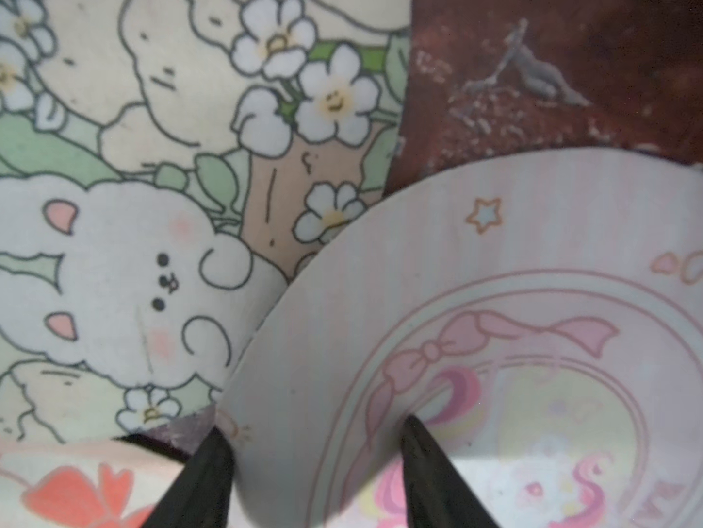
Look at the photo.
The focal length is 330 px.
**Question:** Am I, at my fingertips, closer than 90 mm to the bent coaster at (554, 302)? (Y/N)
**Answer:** Y.

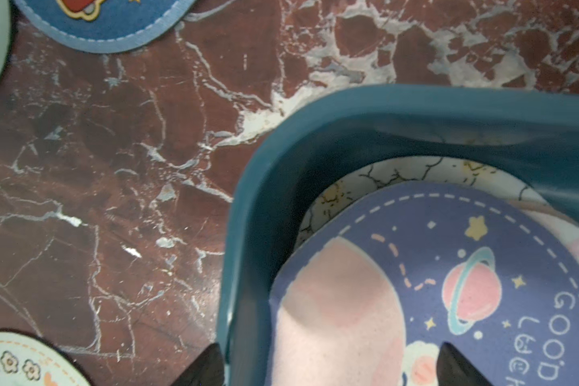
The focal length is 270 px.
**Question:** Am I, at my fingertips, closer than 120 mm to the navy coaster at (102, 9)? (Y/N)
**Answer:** N.

